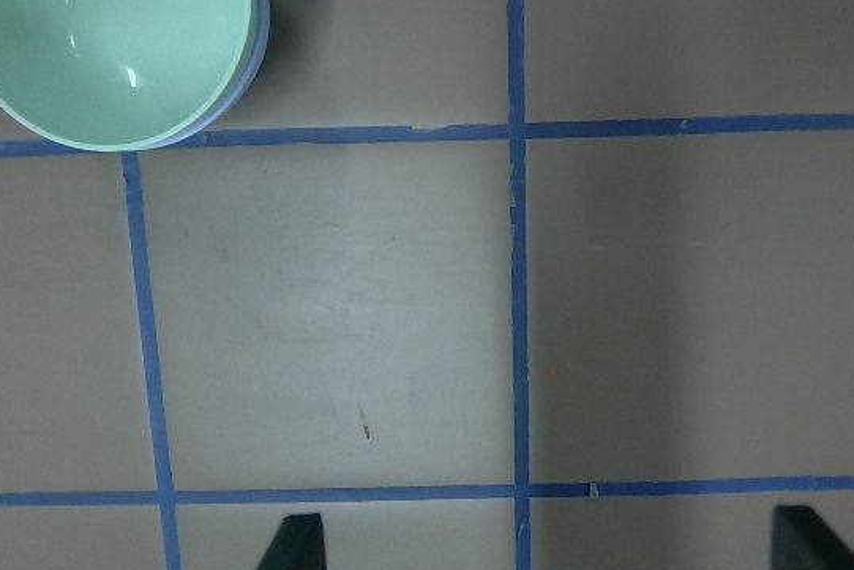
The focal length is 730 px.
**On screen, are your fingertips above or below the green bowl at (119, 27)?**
Below

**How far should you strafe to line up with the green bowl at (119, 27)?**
Left by 22.7 centimeters

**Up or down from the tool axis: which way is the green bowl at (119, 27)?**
Up

